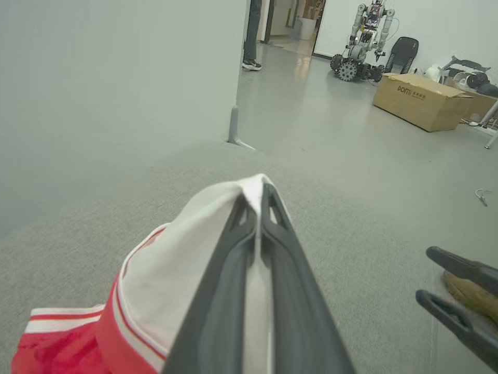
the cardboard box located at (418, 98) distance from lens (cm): 200.1
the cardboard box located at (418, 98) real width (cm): 39.3
